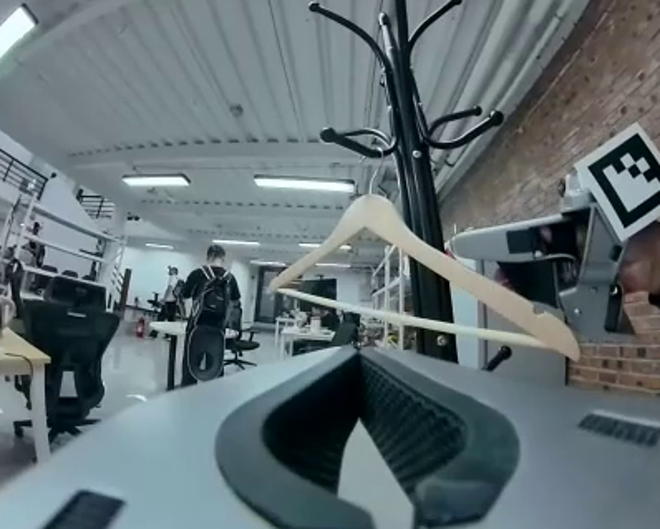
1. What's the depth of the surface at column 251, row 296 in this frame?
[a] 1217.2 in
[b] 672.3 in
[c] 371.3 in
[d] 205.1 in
d
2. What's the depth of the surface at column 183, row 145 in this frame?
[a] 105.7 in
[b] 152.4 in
a
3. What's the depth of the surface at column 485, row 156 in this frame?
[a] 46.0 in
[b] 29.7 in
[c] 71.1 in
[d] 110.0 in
c
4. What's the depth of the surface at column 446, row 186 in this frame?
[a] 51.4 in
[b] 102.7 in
b
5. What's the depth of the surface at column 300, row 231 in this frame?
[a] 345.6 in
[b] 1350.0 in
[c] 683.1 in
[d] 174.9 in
d
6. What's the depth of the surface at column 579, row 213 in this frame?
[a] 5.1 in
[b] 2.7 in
a
